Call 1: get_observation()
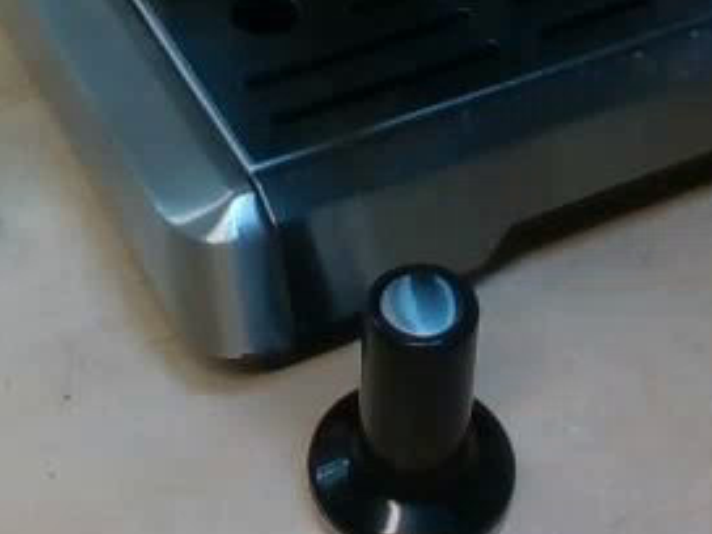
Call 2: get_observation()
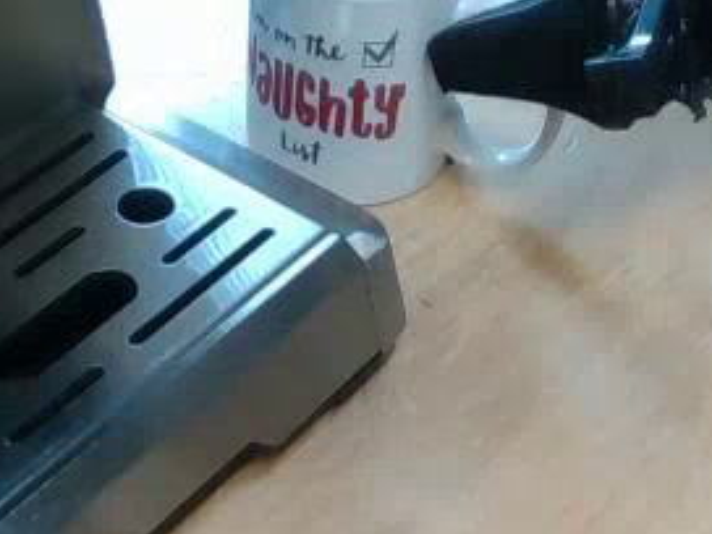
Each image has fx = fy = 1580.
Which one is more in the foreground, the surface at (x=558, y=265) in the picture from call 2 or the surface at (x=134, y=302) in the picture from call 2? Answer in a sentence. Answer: The nearer one is the surface at (x=134, y=302) in the picture from call 2.
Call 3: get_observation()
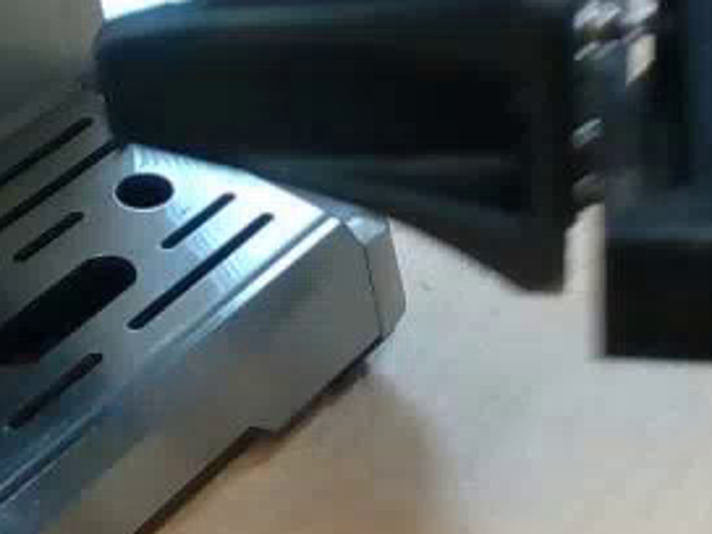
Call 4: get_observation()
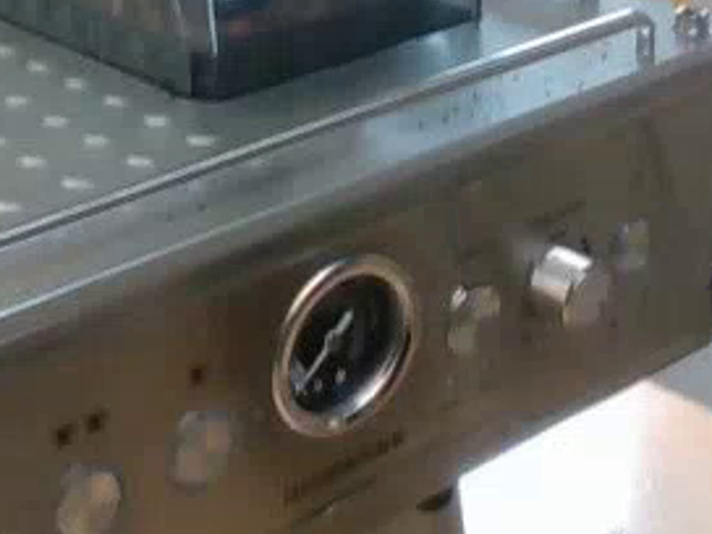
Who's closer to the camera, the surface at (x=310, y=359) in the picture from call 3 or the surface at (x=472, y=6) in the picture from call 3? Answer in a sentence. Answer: It looks like the surface at (x=472, y=6) in the picture from call 3 is nearer.
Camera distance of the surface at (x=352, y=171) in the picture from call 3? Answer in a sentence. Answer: It's 24.5 centimeters away.
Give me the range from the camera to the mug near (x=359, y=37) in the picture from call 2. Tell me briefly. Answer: Looks like 54.8 centimeters.
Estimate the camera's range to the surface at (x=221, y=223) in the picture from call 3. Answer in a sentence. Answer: It's 49.4 centimeters away.
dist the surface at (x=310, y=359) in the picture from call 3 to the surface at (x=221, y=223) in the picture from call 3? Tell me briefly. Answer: Around 5.1 centimeters.
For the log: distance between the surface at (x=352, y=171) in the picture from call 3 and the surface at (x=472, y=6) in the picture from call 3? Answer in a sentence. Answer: The distance is about 3.7 centimeters.
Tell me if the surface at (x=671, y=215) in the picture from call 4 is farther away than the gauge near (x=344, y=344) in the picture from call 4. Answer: yes
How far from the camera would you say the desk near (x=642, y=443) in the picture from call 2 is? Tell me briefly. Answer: 51.9 centimeters, roughly.
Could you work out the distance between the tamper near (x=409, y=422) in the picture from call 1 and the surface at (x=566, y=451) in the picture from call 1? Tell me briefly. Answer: About 6.2 centimeters, straight-line.
